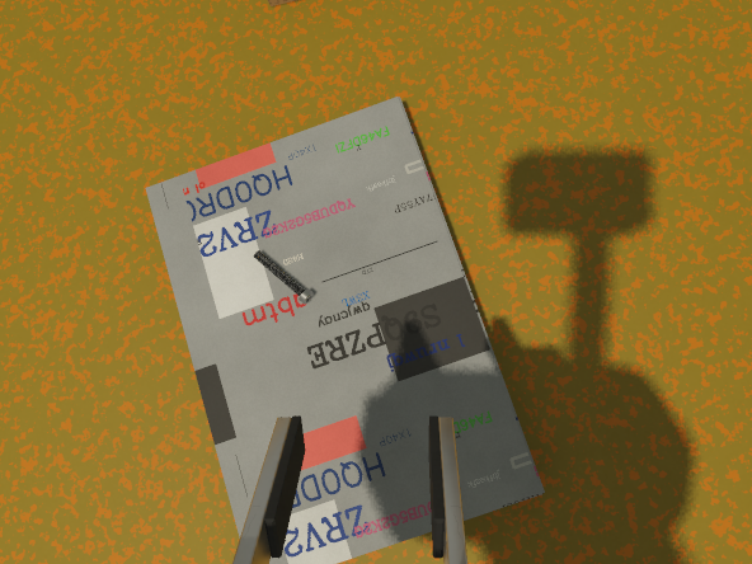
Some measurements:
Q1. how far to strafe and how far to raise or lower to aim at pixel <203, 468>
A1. 8 cm left and 9 cm down.

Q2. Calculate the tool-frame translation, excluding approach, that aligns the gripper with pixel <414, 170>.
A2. 1 cm right and 2 cm up.

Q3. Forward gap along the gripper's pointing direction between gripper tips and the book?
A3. 10 cm.

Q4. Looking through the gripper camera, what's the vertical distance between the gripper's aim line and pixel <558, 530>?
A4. 10 cm down.

